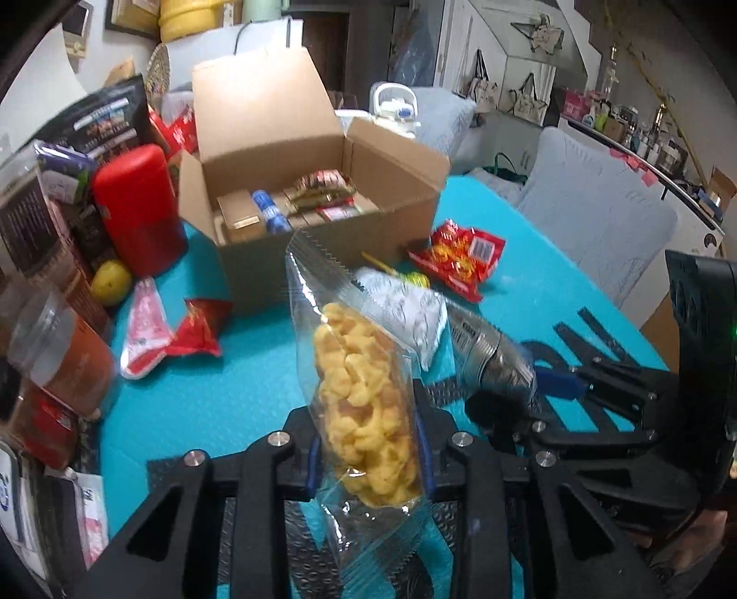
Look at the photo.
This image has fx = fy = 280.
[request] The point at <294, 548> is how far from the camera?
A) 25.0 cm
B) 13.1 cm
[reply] B)
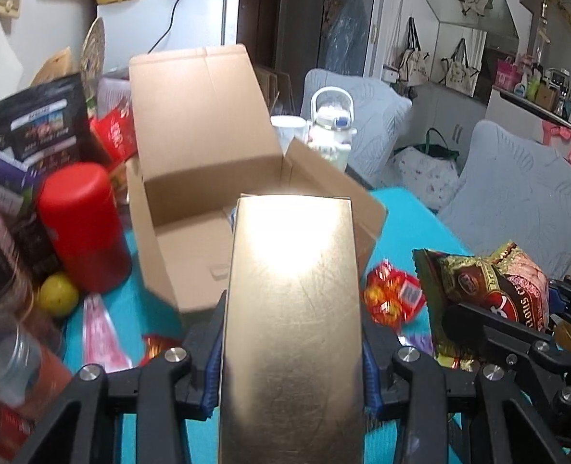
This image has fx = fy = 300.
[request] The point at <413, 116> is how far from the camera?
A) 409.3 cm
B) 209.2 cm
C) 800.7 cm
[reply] B)
